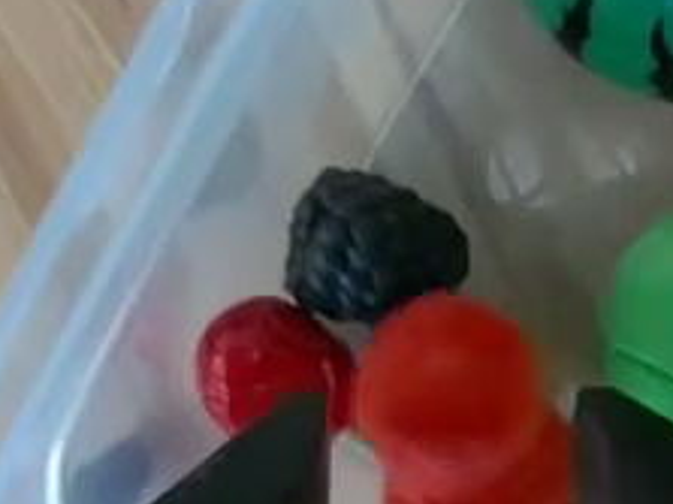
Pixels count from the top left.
Along the viewing direction, how far away is the surface at column 439, row 230, in mm? Format: JSON -> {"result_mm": 139}
how far apart the small red berry @ column 270, row 357 and the surface at column 445, row 28
Measure in mm. Format: JSON -> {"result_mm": 60}
How far do you reckon the black berry @ column 375, row 242 is from the surface at column 303, row 61, in mm? Format: JSON -> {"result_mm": 37}
From the camera, how far is the small red berry @ column 270, row 357, in mm? Format: JSON -> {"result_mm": 137}
Depth reading at the black berry @ column 375, row 242, in mm? Format: JSON -> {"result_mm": 136}
Depth order question: does the surface at column 544, row 481 come after the surface at column 303, row 61 going away from the camera? Format: JSON -> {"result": false}
Kindly provide the distance between the surface at column 439, row 230 and the surface at column 544, row 481. Measure in mm. Format: JSON -> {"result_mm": 38}
Please report the distance between the lens and the surface at column 445, row 28. Measure in mm. Format: JSON -> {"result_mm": 155}
